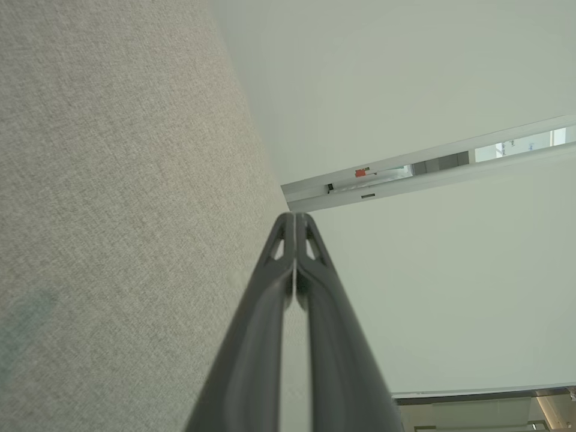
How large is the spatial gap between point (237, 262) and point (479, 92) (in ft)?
2.107

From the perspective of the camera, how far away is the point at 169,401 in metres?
0.182

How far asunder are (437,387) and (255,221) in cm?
123.4

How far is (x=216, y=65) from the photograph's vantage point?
332 millimetres

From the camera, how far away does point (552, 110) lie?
0.603 m

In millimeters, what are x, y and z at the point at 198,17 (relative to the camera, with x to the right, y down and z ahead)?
(-100, -223, 313)

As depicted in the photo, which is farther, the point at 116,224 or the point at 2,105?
the point at 116,224

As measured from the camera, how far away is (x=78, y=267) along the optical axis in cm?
14.5

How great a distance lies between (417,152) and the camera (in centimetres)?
69.7

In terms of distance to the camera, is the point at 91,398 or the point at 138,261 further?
the point at 138,261

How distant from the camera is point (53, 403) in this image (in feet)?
0.418

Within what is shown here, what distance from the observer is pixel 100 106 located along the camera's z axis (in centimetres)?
17.0

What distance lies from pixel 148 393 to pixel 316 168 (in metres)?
0.653

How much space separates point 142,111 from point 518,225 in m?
0.923

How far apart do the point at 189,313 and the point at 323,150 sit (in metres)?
0.596

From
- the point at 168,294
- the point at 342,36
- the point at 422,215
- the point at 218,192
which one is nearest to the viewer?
the point at 168,294

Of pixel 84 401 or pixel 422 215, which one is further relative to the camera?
pixel 422 215

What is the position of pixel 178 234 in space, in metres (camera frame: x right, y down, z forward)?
(-0.079, 0.013, 0.212)

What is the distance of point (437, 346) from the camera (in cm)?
104.2

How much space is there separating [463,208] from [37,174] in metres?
0.862

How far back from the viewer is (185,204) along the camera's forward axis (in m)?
0.224

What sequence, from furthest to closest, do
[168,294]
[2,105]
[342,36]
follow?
[342,36], [168,294], [2,105]

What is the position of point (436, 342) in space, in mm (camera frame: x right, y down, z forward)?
(523, 444, 1032)
